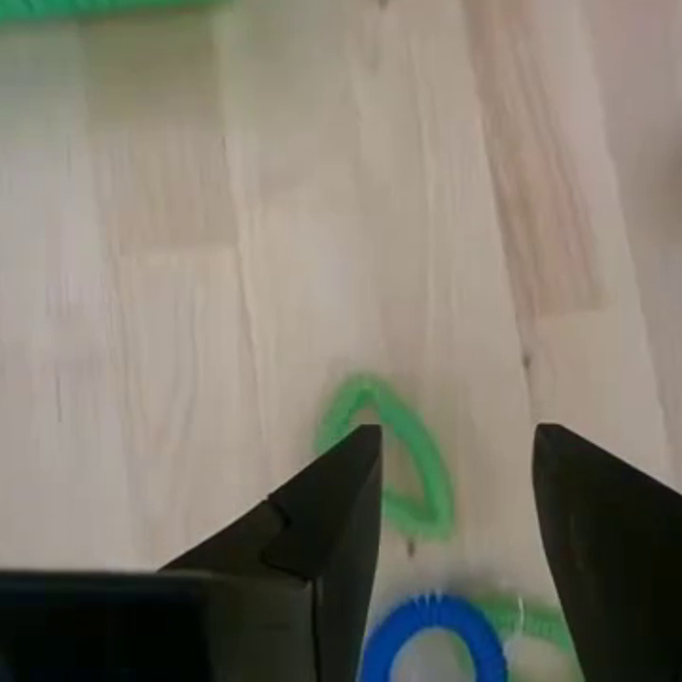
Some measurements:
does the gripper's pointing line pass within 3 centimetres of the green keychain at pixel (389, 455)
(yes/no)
No
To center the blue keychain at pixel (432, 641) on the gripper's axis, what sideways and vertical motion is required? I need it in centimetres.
Shift 0.6 centimetres to the right and 10.3 centimetres down.
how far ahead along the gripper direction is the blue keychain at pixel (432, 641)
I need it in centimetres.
Close to 5.8 centimetres.
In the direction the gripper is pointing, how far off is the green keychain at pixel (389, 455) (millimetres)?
Estimated 87 millimetres.
